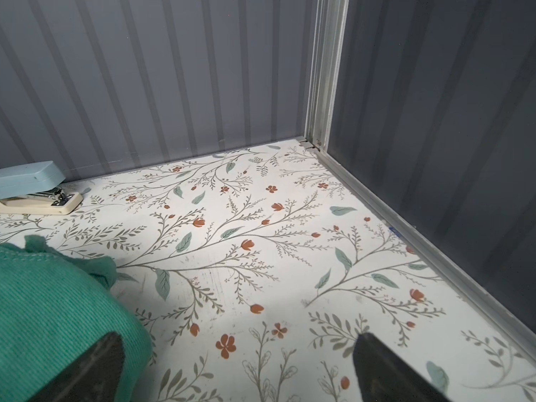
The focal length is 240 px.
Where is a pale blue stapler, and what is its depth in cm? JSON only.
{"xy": [17, 188], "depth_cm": 33.0}
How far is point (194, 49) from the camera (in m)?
0.387
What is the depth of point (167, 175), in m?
0.407
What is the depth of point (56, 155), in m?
0.423
